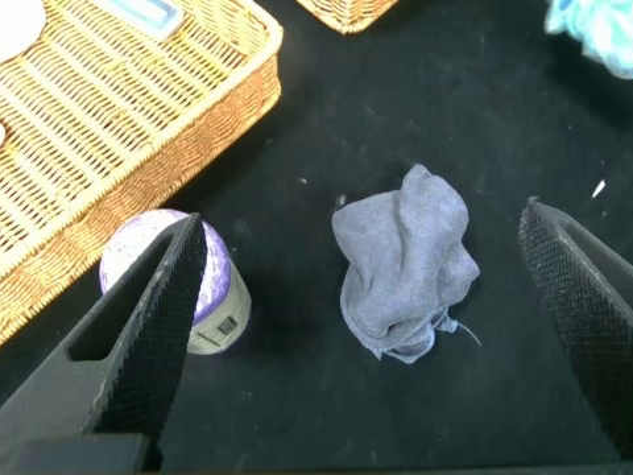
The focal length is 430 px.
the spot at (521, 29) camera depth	43 cm.
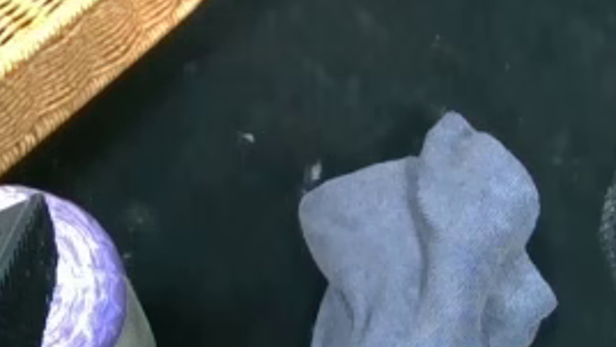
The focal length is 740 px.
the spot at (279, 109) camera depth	36 cm.
